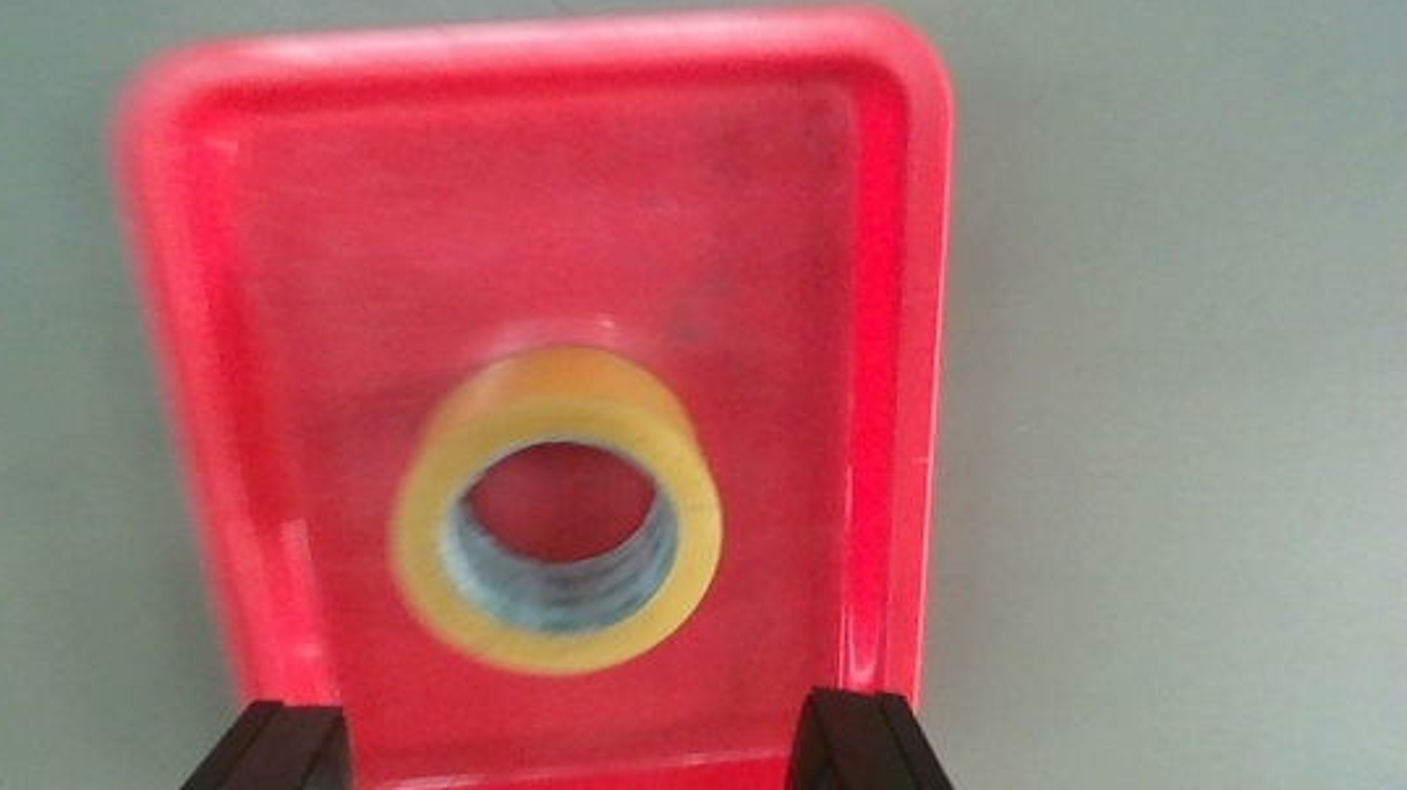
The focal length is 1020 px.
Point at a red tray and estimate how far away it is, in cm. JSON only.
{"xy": [702, 194], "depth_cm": 35.9}
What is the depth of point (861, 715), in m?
0.154
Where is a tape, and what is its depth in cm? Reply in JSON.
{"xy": [516, 613], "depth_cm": 37.1}
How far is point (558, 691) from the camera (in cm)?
43.2
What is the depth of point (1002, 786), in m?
0.470
